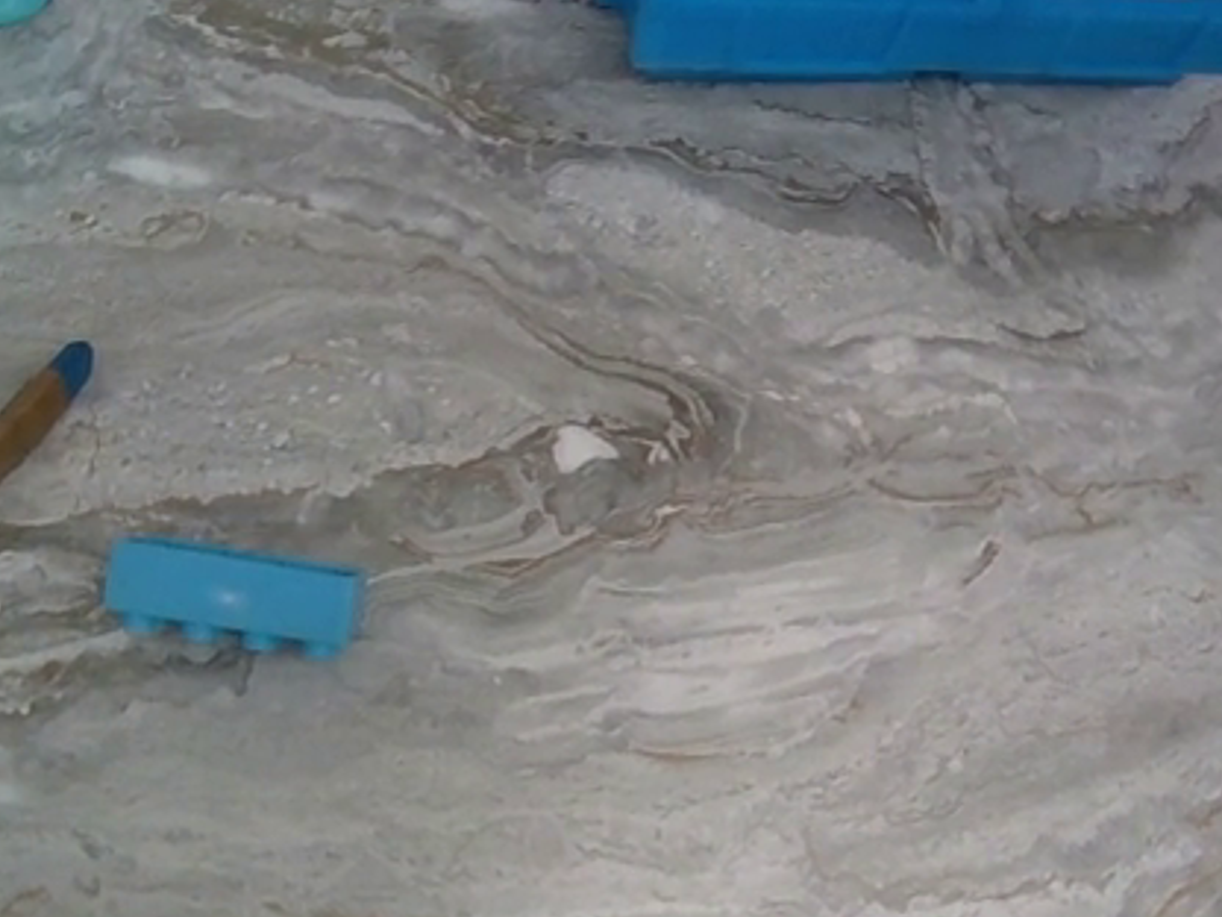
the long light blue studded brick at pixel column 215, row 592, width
0.022 m
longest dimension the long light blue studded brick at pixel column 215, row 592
0.067 m
